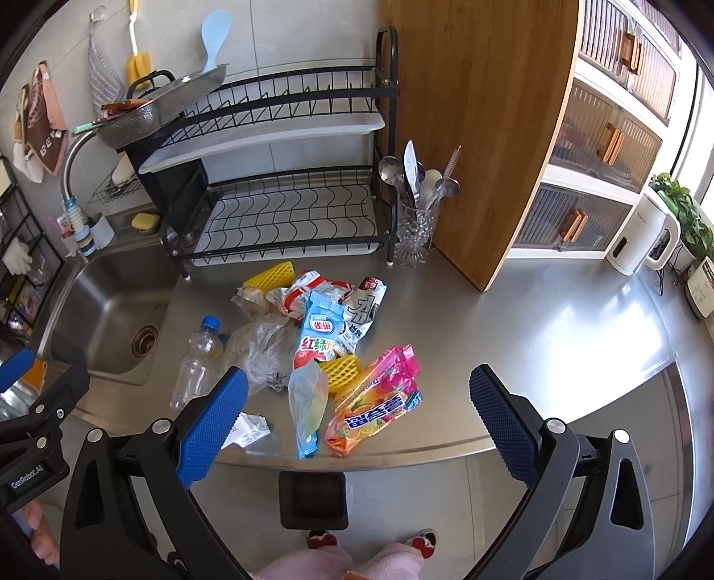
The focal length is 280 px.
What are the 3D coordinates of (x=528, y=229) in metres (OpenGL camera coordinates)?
(0.329, 0.124, -0.441)

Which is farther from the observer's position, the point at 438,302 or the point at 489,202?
the point at 438,302

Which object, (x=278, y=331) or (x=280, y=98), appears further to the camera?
(x=278, y=331)

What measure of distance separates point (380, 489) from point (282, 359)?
895mm

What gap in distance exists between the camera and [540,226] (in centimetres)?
43.4

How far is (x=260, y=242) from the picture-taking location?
0.47m

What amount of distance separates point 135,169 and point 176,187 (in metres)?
0.13

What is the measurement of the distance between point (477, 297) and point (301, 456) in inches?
14.70

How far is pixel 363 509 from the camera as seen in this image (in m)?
0.82

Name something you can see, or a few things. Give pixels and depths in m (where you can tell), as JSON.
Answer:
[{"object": "crumpled clear plastic bag", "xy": [263, 353]}, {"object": "yellow foam-net fruit sleeve", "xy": [270, 277]}, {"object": "black two-tier wire dish rack", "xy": [286, 179]}, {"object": "stainless-steel kitchen counter", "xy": [558, 339], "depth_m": 0.388}, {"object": "long light-blue pouch", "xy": [310, 379], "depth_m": 0.285}, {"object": "pink-and-orange candy packet", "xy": [375, 402], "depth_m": 0.343}]

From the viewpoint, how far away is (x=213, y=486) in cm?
83.7

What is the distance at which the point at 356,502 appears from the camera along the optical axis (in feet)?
2.74

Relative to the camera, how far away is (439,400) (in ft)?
1.12

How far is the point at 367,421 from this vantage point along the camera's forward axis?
0.32 metres

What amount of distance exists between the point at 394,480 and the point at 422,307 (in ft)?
2.77

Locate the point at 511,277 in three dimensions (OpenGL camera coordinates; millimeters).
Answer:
(300, 31, -473)

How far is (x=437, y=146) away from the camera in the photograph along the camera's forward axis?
0.38 meters

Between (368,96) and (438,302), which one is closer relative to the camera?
(368,96)
